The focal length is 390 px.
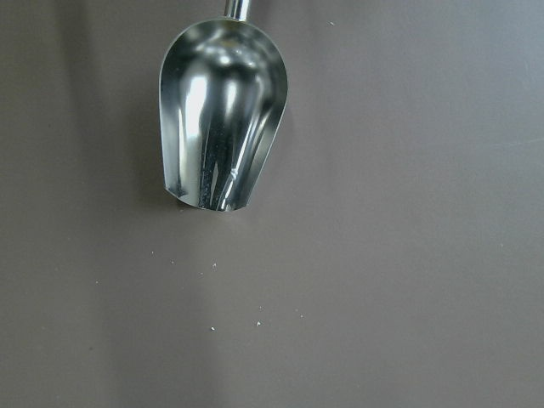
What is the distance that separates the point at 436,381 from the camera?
13.46 inches

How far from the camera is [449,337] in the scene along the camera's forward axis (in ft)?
1.118

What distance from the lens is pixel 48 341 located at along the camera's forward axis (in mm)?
336

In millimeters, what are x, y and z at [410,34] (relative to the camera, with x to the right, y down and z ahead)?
(116, -142, 332)

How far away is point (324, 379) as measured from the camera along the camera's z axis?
1.117 feet

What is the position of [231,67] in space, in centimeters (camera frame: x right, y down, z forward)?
(-3.2, -10.4, 30.3)

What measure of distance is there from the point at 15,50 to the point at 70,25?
0.051 meters

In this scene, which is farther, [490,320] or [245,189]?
[490,320]

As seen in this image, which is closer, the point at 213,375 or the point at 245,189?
the point at 245,189

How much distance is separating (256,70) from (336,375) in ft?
0.862

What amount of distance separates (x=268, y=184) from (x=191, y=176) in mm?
65

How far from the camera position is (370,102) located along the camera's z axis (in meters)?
0.333

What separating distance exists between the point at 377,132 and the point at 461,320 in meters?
0.178

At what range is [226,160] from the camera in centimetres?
31.0

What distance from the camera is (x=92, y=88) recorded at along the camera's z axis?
0.330 metres

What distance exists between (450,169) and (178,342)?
0.276 m

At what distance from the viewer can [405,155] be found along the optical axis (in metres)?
0.335

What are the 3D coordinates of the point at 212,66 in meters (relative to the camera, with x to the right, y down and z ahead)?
(-0.047, -0.104, 0.300)

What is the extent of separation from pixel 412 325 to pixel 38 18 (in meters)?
0.411

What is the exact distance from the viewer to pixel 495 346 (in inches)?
13.45
